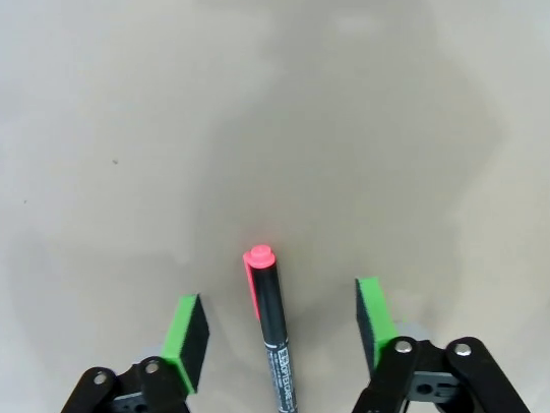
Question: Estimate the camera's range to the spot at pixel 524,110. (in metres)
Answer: approximately 0.123 m

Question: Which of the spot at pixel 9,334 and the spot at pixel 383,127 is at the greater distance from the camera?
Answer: the spot at pixel 9,334

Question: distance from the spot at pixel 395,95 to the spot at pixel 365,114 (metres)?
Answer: approximately 0.014 m

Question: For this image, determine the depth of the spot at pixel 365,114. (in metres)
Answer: approximately 0.129 m

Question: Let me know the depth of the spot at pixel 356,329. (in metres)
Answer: approximately 0.168 m

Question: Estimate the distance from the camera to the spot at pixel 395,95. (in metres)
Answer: approximately 0.125 m

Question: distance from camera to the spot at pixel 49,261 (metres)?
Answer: approximately 0.161 m

